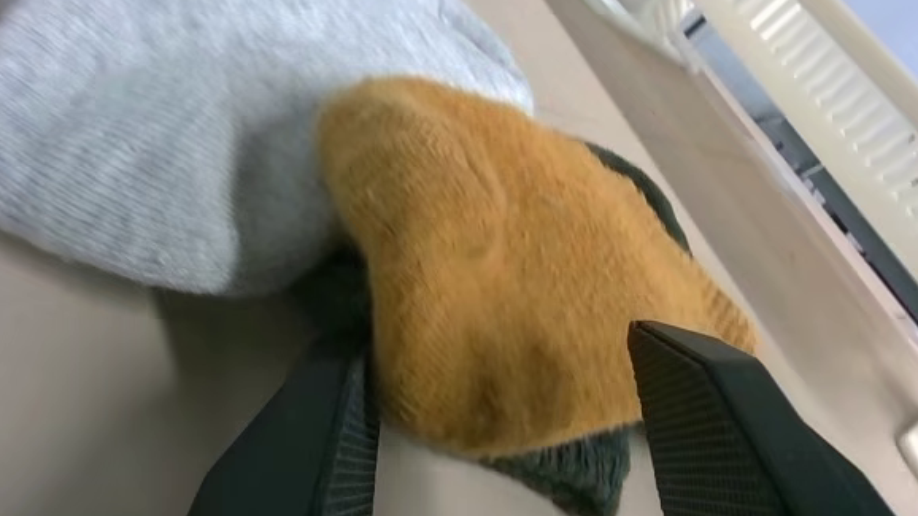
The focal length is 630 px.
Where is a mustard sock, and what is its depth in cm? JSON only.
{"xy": [497, 294], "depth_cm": 10.2}
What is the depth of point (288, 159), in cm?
10.4
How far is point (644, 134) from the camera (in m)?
0.35
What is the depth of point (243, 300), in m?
0.10
